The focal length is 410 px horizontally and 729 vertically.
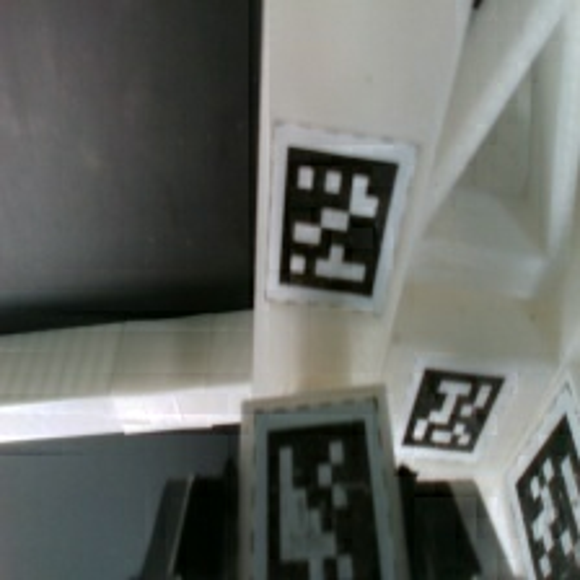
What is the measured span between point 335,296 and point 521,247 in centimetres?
4.4

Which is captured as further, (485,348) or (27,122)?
(27,122)

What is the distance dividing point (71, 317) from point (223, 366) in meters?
0.096

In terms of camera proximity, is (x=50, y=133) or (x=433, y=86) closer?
(x=433, y=86)

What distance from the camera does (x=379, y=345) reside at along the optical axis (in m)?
0.094

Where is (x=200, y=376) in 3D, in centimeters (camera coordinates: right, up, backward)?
(-5.2, -2.9, -22.7)

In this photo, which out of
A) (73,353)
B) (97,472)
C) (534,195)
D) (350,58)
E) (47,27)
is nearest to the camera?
(350,58)

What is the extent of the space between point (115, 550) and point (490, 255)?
14.43 inches

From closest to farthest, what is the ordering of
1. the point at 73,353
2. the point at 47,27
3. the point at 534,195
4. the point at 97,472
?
the point at 534,195, the point at 47,27, the point at 73,353, the point at 97,472

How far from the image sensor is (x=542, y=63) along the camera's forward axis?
0.275 feet

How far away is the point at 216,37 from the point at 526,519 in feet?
0.480

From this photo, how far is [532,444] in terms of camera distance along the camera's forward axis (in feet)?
0.340

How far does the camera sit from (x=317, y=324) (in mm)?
91

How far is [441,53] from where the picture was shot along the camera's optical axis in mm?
64

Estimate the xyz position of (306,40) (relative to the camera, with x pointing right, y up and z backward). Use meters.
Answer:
(0.002, 0.021, -0.064)

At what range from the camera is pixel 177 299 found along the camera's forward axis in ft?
0.782

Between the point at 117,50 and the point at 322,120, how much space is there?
0.138m

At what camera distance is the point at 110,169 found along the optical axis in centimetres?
20.0

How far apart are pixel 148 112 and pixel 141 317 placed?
84 mm

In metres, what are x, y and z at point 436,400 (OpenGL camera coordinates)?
(0.036, -0.016, -0.103)

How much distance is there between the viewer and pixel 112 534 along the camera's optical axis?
1.160 feet

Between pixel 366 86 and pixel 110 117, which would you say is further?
pixel 110 117

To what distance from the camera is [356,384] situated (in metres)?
0.100
